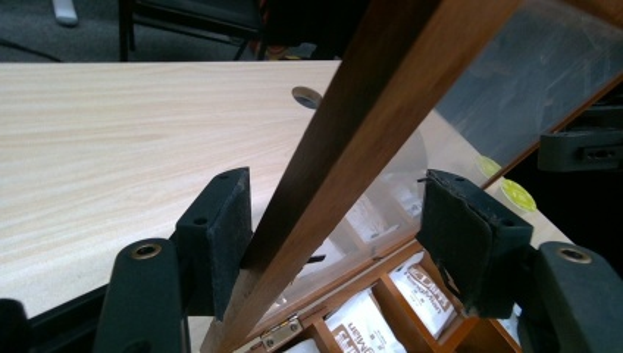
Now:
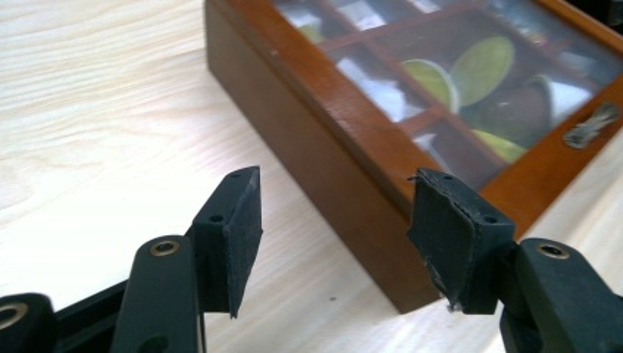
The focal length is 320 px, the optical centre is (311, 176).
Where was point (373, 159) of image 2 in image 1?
out of view
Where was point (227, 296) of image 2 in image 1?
on the gripper
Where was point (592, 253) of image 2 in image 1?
out of view
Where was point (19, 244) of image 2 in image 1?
out of view
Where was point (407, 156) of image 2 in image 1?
out of view
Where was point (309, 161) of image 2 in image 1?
out of view
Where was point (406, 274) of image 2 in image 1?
out of view
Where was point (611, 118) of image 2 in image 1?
out of view
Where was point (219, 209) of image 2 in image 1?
on the gripper
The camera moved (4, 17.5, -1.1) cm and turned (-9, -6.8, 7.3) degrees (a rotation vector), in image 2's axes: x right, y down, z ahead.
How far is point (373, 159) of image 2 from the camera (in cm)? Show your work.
Match in image 1: out of view, so can't triangulate
Estimated depth: about 12.3 cm
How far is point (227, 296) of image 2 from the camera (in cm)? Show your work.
Match in image 1: it moves with the camera, so can't triangulate
Estimated depth: about 7.5 cm
